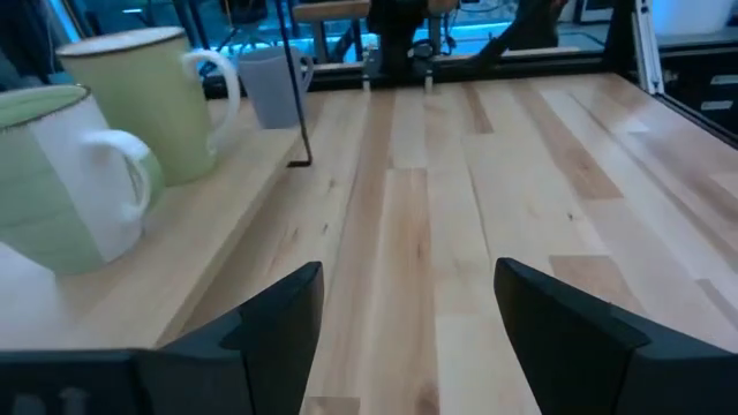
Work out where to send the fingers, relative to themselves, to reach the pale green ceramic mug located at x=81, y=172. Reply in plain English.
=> The hand-frame displacement from the fingertips to the pale green ceramic mug located at x=81, y=172 is 17.7cm left, 0.4cm up and 10.9cm forward.
